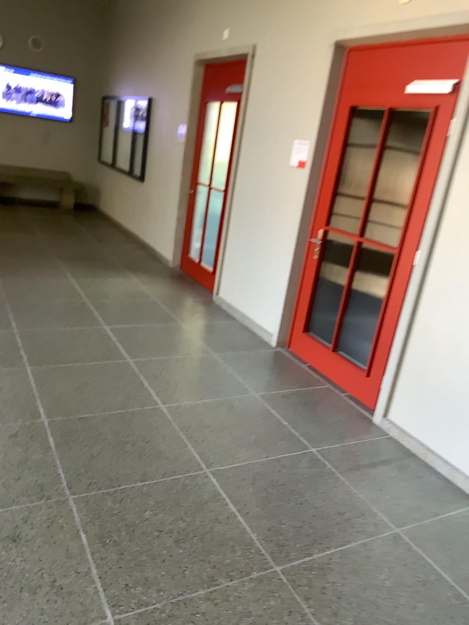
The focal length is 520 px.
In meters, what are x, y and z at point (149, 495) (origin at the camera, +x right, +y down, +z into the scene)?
(-0.39, 0.87, 2.38)

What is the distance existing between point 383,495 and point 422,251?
1.43 m

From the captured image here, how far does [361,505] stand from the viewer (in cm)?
256

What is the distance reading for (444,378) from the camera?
3.02m

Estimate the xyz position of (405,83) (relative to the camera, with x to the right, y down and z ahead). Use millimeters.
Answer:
(1097, -1422, 3314)

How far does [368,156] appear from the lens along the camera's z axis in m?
3.80

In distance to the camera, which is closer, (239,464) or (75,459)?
(75,459)

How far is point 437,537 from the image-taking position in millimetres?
2412

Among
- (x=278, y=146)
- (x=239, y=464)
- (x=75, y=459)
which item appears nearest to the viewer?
(x=75, y=459)

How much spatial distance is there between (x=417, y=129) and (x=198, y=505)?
9.12ft

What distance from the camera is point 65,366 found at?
136 inches

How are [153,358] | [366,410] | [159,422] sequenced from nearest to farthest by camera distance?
1. [159,422]
2. [366,410]
3. [153,358]

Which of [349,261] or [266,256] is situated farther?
[266,256]

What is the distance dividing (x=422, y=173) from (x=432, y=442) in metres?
1.62

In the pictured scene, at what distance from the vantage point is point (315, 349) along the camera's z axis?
4164 millimetres

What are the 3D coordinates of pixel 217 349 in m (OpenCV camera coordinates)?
(-0.13, 0.35, 4.15)

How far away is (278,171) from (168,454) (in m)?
2.73

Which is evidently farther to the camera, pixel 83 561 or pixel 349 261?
pixel 349 261

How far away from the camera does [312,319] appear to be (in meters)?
4.25

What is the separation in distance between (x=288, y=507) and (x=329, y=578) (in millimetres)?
418

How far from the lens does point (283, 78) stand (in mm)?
4398

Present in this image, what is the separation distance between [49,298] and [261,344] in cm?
193

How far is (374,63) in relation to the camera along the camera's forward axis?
357 cm
